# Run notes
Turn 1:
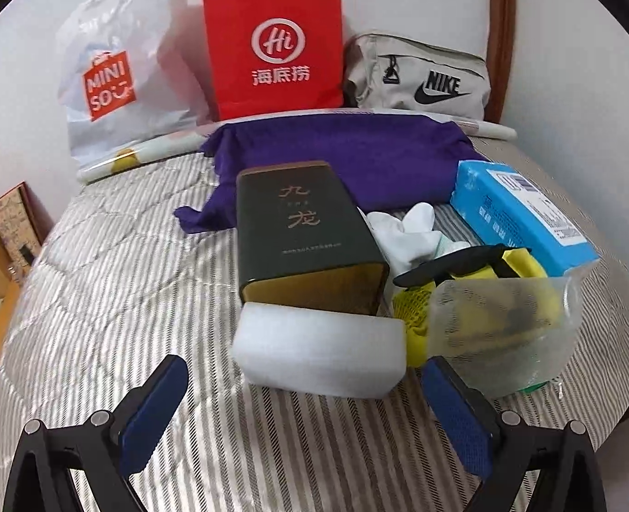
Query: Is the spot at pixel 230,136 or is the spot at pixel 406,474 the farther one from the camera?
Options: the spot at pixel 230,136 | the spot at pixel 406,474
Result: the spot at pixel 230,136
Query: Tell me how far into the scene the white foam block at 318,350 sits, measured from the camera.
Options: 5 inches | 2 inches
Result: 5 inches
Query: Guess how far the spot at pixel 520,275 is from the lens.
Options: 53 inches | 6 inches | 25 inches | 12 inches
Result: 6 inches
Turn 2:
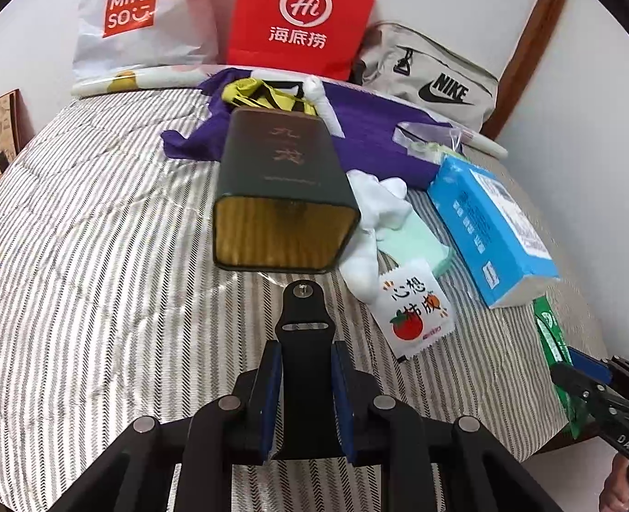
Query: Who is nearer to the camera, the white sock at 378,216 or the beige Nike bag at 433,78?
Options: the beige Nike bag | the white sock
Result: the white sock
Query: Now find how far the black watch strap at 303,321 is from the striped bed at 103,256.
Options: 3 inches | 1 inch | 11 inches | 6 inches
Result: 6 inches
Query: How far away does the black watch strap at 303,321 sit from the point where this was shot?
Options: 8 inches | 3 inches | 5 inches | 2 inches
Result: 5 inches
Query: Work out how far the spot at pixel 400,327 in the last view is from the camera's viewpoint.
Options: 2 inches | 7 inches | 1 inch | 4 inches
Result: 7 inches
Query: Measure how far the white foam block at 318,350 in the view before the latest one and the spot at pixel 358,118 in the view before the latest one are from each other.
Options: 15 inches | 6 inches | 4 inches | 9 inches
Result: 15 inches
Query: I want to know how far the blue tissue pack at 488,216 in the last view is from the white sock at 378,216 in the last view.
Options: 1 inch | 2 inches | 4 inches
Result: 4 inches
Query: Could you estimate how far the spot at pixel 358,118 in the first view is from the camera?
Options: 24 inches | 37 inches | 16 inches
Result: 16 inches
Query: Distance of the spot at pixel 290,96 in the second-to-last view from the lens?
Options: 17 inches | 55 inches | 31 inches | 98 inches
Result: 17 inches
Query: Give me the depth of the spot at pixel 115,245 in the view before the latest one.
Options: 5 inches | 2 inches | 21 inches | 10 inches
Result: 10 inches
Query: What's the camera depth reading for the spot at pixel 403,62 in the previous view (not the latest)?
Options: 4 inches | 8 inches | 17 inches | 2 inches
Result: 17 inches
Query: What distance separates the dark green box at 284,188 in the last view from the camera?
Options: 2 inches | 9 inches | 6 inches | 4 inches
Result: 6 inches
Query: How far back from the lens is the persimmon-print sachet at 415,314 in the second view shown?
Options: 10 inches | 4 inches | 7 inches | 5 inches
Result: 7 inches
